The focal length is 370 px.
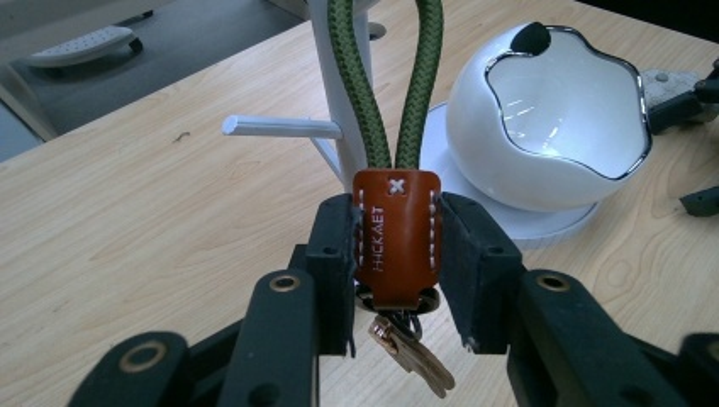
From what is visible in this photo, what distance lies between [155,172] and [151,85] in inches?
52.84

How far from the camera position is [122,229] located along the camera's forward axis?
304 millimetres

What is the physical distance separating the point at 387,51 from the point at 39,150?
389 mm

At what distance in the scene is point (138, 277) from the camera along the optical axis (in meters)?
0.28

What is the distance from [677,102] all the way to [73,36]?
143.1 centimetres

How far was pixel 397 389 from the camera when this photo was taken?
0.22 metres

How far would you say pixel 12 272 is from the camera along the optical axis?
28.6cm

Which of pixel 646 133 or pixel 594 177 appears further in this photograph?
pixel 646 133

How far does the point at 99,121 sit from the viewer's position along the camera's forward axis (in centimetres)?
39.4

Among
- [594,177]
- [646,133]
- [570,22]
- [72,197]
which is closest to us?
[594,177]

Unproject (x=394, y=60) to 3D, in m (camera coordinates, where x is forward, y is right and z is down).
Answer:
(0.433, 0.040, -0.169)

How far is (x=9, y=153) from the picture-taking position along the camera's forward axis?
1.12 metres

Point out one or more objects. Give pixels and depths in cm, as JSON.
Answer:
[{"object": "keychain", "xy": [395, 233], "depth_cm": 9.2}]

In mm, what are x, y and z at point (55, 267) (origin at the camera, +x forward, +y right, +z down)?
(286, -239, 50)

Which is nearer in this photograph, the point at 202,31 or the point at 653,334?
the point at 653,334

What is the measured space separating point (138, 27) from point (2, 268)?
1864 millimetres

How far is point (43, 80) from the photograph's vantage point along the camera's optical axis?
1510mm

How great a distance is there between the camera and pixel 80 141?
375mm
